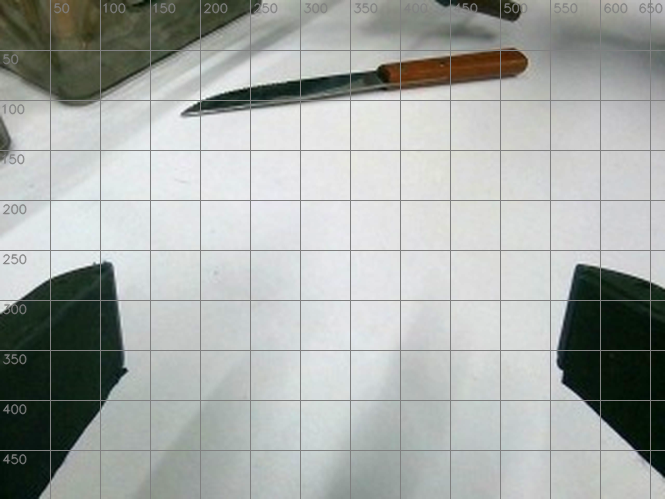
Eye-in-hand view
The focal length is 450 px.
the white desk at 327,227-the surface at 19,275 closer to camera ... the surface at 19,275
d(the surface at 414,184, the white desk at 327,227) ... 5.1 centimetres
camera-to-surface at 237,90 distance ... 21.7 centimetres
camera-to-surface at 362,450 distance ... 12.6 centimetres
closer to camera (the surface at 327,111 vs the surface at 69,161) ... the surface at 69,161
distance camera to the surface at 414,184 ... 20.2 centimetres
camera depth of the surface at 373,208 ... 18.7 centimetres
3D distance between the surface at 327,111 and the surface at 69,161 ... 11.9 centimetres
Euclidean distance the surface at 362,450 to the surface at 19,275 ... 11.8 centimetres
